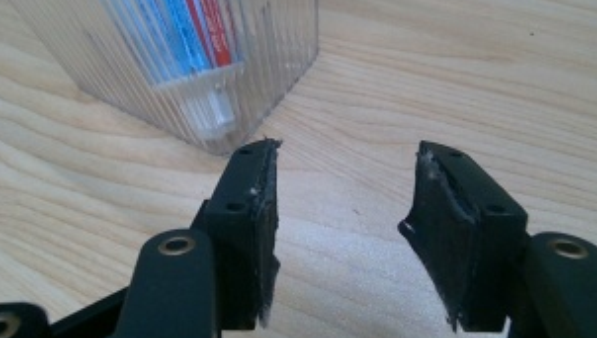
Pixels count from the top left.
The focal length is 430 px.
ok so the spot at pixel (548, 281) and the spot at pixel (252, 26), which one is further away from the camera in this shot

spot at pixel (252, 26)

Okay, the spot at pixel (78, 220) versus the spot at pixel (165, 244): which one's closer to the camera?

spot at pixel (165, 244)

Distance of the spot at pixel (216, 226) from the lens? Measure in millimetres. No need to be exact. Digits only.

75

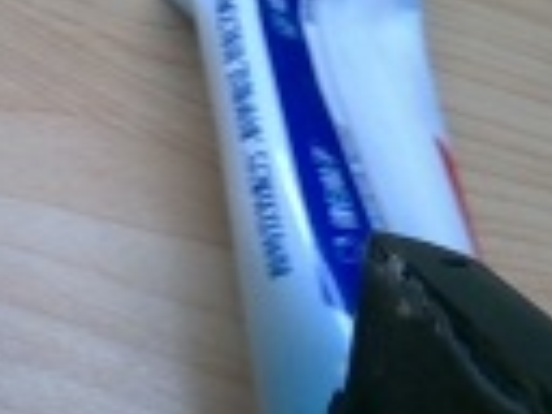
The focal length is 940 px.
ok so the spot at pixel (312, 71) and the spot at pixel (506, 166), which one is further away from the camera in this shot

spot at pixel (506, 166)

Okay, the spot at pixel (506, 364) versus the spot at pixel (28, 407): which one's closer to the camera?

spot at pixel (506, 364)

Distance of the spot at pixel (174, 101) from the lens? Measure in millimetres. No need to be exact. Digits only.

192

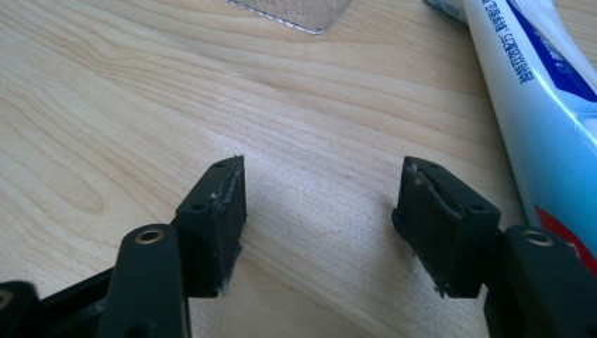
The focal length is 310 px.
Okay, the spot at pixel (328, 218) versus the spot at pixel (425, 231): which one's closer to the camera?

spot at pixel (425, 231)

Distance of the spot at pixel (233, 152) from the lens? Measure in millimetres. No need to be exact. Digits only.

121

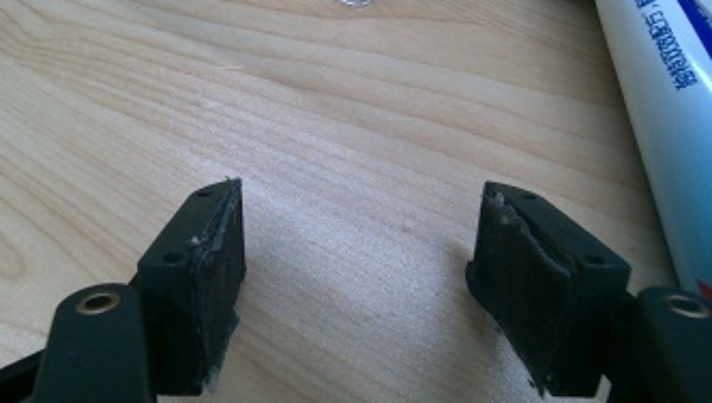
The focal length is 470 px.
Okay, the spot at pixel (271, 131) versus the spot at pixel (339, 341): which one's closer to the camera?

spot at pixel (339, 341)

Distance of the spot at pixel (601, 249) from the lens? Measure in millimetres. No need to be exact. Digits only.

71

